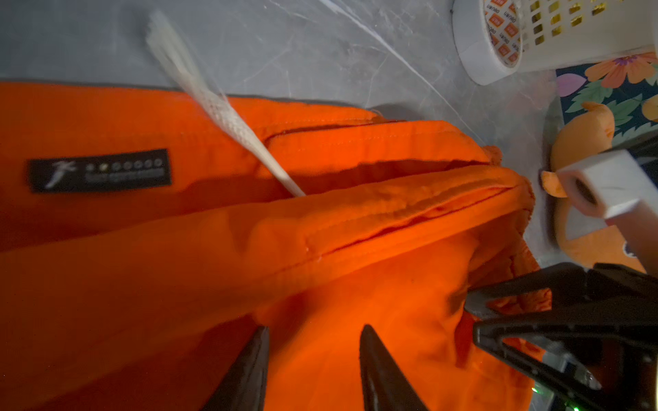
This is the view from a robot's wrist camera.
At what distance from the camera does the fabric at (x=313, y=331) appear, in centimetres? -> 10.9 centimeters
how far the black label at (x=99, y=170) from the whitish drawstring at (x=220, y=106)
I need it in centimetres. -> 4.9 centimeters
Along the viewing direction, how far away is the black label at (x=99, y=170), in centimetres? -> 8.4 centimeters
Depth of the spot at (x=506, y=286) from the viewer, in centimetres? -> 16.9 centimeters
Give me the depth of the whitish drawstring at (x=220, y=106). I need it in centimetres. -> 9.7 centimeters
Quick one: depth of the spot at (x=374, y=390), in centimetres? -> 7.6 centimeters
